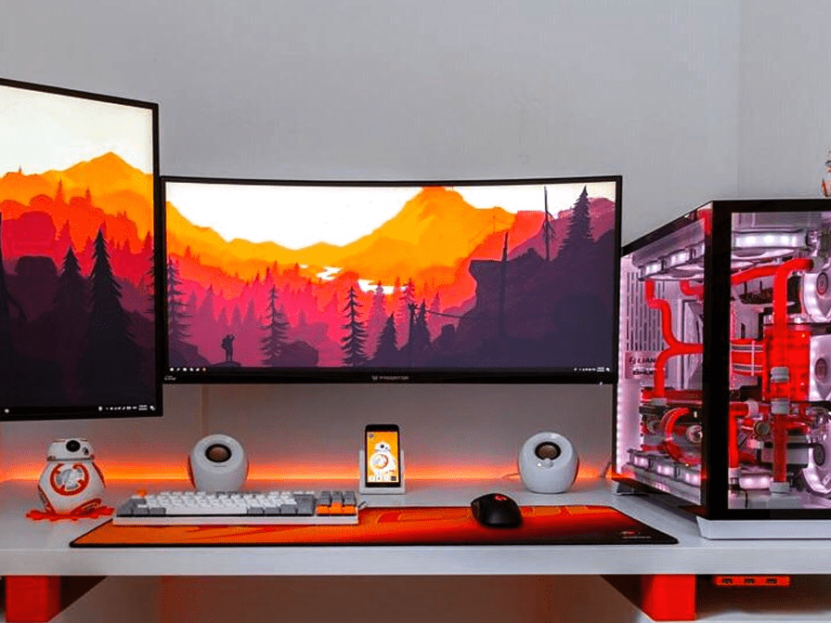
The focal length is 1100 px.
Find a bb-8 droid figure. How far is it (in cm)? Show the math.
Pixel: (71, 478)
Edge pixels: (70, 438), (72, 514)
Span in the image = √((72 - 70)² + (514 - 438)²) = 76 px
Actual span ≈ 11.2 cm
Distance from the camera = focal length · actual span / span in the image = 1100 · 11.2 / 76 = 162.1 cm
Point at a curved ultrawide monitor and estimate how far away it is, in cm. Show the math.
Pixel: (392, 279)
Edge pixels: (165, 279), (617, 279)
Span in the image = 617 - 165 = 452 px
Actual span ≈ 75.9 cm
Distance from the camera = focal length · actual span / span in the image = 1100 · 75.9 / 452 = 184.7 cm
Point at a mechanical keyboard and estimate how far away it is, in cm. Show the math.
Pixel: (237, 507)
Edge pixels: (117, 510), (356, 507)
Span in the image = √((356 - 117)² + (510 - 507)²) = 239 px
Actual span ≈ 33.6 cm
Distance from the camera = focal length · actual span / span in the image = 1100 · 33.6 / 239 = 154.6 cm
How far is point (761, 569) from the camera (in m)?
1.399
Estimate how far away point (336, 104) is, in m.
2.033
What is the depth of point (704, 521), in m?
1.470
